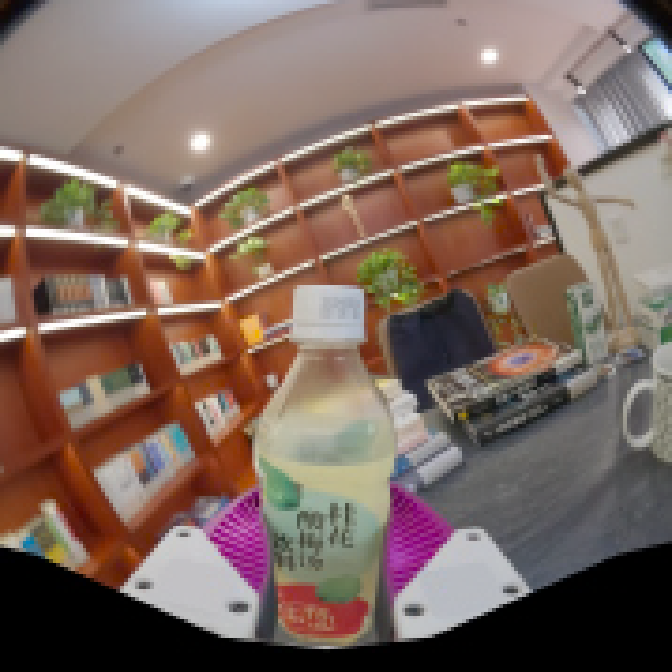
- the grey table near (583, 497) distance to camera: 0.20 metres
- pixel (534, 227) distance to camera: 2.11 metres
- pixel (369, 245) distance to camera: 2.43 metres
- pixel (189, 381) distance to camera: 2.12 metres
- pixel (429, 298) distance to camera: 2.35 metres
- pixel (527, 114) distance to camera: 2.01 metres
